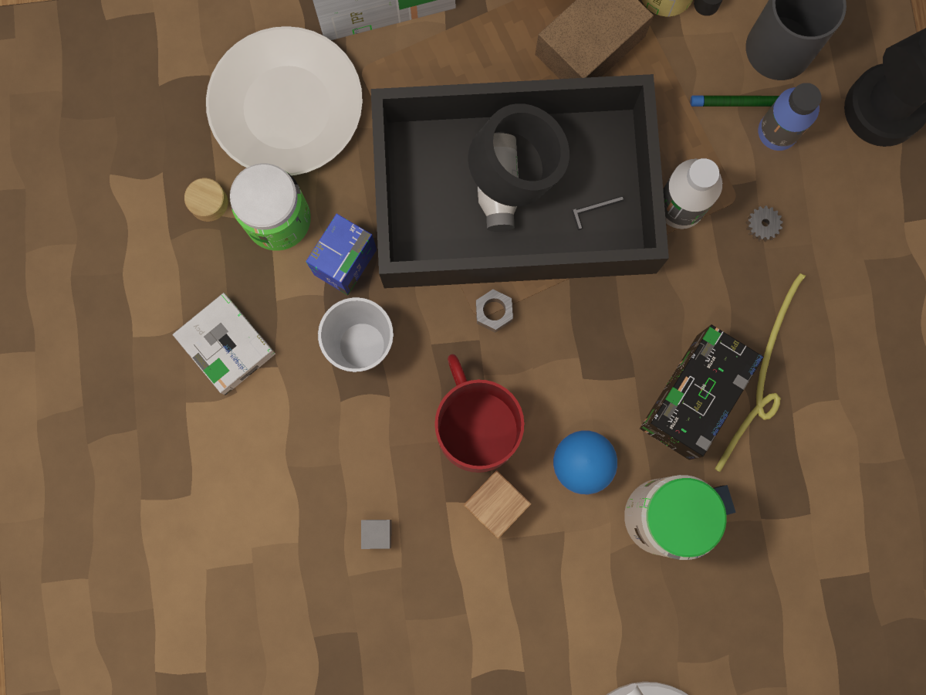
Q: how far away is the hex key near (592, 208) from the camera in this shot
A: 4.0 ft.
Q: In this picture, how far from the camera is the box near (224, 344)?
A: 3.9 ft.
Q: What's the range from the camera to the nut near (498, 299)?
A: 4.0 ft.
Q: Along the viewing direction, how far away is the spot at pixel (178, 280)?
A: 4.0 ft.
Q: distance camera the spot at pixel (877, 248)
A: 4.1 ft.
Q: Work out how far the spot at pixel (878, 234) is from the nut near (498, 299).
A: 1.4 ft.
